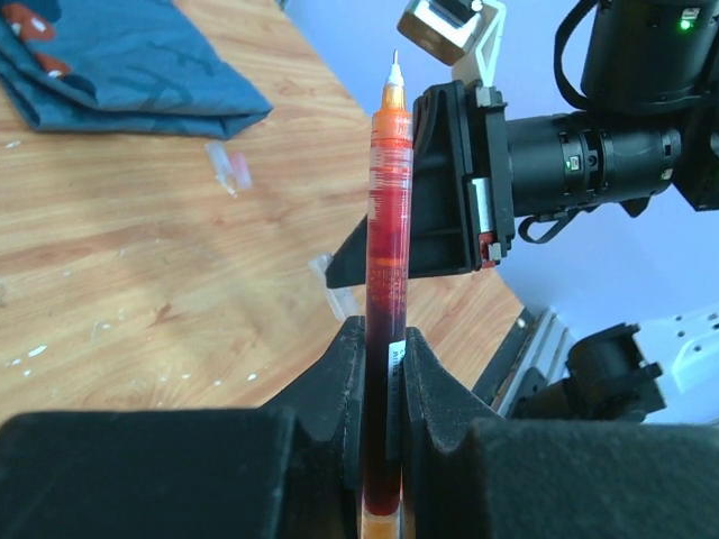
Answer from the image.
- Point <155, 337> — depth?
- about 310 mm
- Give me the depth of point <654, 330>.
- about 439 mm
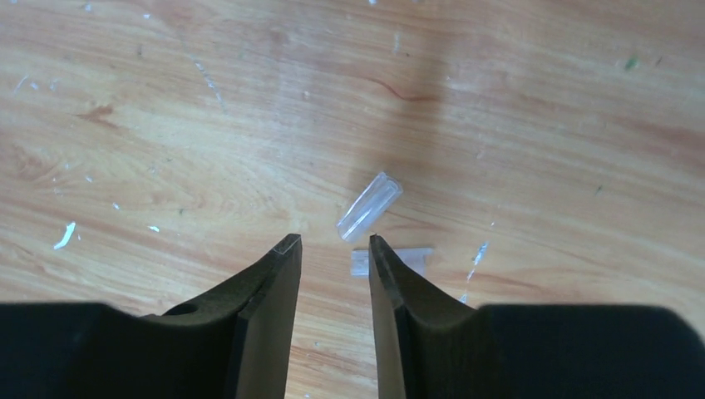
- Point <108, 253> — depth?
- about 235 mm
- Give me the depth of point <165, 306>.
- about 249 mm
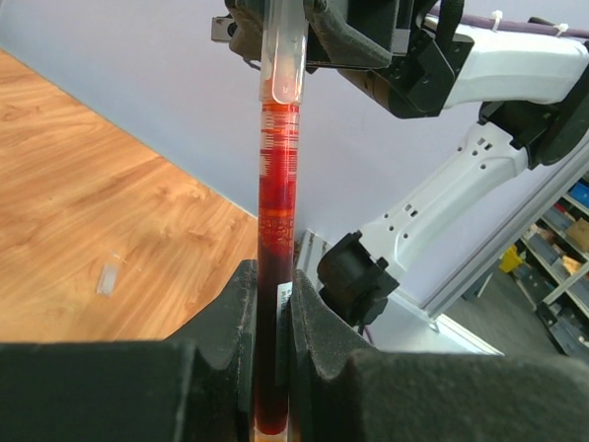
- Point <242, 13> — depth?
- about 96 mm
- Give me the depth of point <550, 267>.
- about 4615 mm
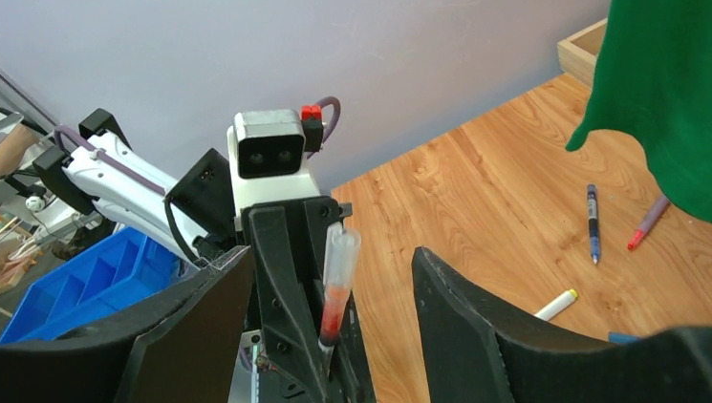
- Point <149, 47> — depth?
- about 616 mm
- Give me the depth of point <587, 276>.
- about 458 mm
